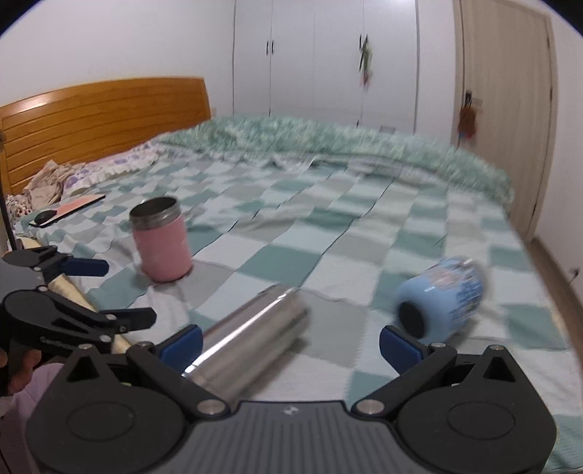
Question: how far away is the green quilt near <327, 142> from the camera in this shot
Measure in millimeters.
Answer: approx. 1052 mm

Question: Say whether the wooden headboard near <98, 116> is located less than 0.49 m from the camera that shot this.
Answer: nope

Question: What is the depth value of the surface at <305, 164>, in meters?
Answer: approx. 1.017 m

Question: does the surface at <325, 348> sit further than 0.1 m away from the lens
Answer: yep

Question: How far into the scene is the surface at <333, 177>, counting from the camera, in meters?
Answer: approx. 0.880 m

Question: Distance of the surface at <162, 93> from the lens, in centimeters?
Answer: approx. 155.3 cm

